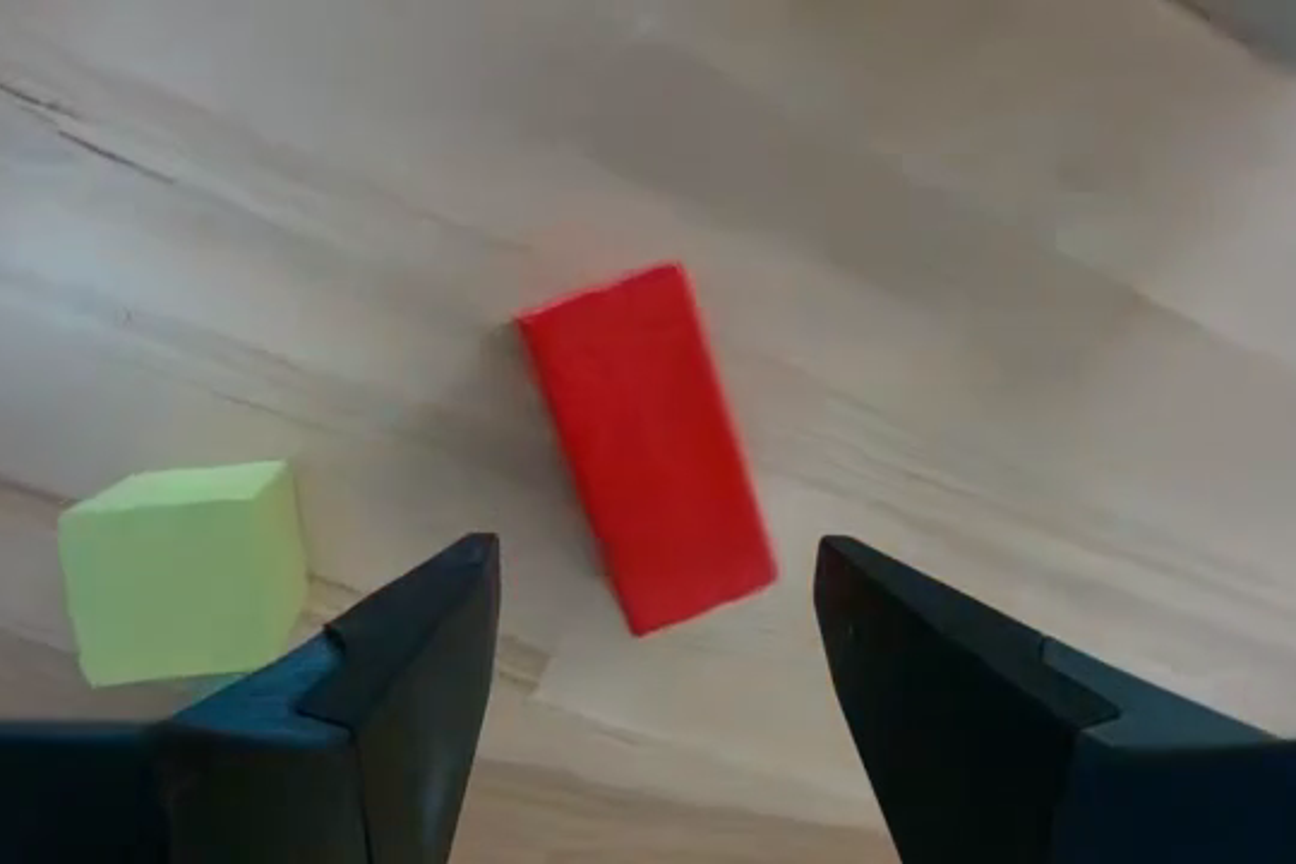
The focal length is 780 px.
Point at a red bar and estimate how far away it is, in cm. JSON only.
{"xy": [644, 445], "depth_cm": 13.0}
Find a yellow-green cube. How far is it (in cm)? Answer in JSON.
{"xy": [181, 570], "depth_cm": 12.1}
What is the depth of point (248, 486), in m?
0.130
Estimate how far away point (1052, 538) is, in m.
0.175
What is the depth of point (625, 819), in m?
0.172
